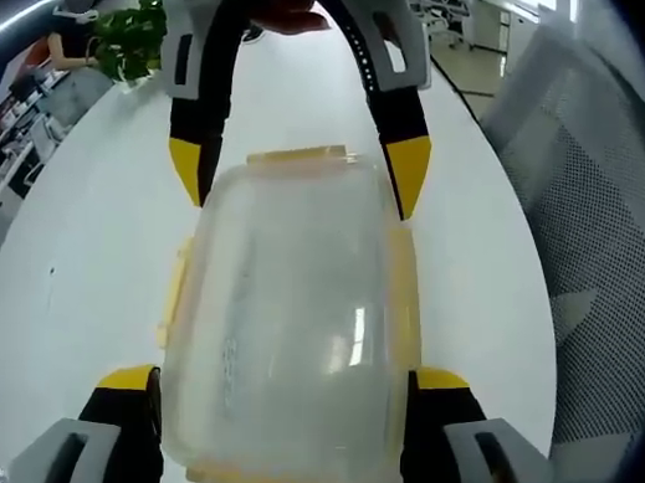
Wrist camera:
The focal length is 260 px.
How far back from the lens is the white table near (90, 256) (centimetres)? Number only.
24.7
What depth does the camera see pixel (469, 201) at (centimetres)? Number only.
20.7
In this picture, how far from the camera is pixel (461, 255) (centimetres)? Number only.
18.4
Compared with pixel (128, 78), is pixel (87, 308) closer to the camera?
yes
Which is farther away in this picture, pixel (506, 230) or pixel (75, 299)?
pixel (75, 299)
